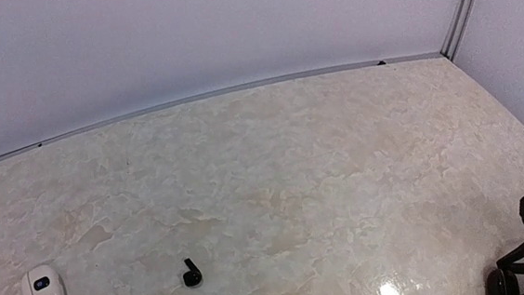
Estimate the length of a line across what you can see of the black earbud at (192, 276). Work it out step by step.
Physical span ≈ 2.5 cm
Endpoints: (192, 262), (192, 287)
Span in pixels = 287 − 262 = 25 px
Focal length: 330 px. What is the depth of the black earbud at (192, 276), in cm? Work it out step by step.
Distance from the camera = focal length × physical span / span in pixels = 330 × 2.5 / 25 = 33.0 cm
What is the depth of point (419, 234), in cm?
33.3
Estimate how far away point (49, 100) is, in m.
0.442
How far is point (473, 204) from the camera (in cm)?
35.6
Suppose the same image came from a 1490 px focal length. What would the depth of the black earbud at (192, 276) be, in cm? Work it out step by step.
Distance from the camera = focal length × physical span / span in pixels = 1490 × 2.5 / 25 = 149.0 cm
